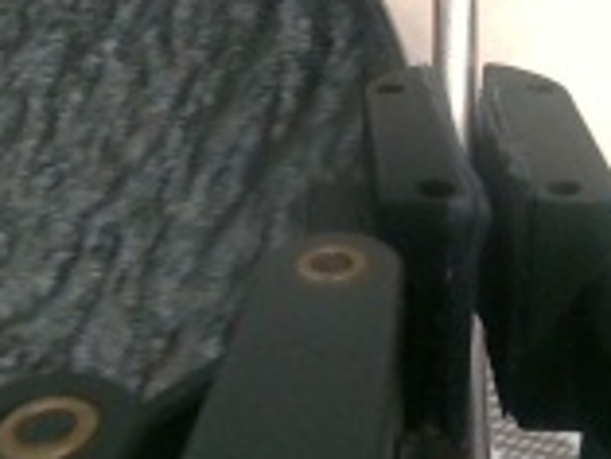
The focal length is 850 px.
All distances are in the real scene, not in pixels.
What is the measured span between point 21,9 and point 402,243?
9.0 cm

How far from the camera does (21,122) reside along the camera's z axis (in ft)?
0.470

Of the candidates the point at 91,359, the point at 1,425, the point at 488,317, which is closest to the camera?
the point at 1,425

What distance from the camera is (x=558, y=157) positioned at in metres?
0.089

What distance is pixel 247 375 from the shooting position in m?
0.067

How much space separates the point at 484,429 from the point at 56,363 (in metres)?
0.073

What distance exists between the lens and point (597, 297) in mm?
80

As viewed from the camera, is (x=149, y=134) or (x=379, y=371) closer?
(x=379, y=371)

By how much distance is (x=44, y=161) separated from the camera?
14.2cm

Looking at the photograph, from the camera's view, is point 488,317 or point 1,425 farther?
point 488,317

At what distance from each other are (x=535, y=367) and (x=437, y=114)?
0.033 meters

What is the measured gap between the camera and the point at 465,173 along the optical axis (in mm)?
89

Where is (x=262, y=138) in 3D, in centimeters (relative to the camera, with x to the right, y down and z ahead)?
(-0.7, -1.5, 13.9)

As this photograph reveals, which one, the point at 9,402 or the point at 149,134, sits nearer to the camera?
the point at 9,402

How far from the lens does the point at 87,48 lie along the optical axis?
0.144 metres

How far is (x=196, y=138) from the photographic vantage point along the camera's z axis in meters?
0.140

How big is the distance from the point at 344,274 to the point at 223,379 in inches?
0.69

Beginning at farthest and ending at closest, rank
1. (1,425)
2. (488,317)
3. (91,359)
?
(91,359) > (488,317) > (1,425)

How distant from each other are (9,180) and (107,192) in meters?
0.016

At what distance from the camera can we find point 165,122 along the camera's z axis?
141 mm

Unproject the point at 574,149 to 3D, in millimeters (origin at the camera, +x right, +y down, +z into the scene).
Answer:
(30, -9, 90)

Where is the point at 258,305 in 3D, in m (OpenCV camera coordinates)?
(-0.004, 0.007, 0.075)
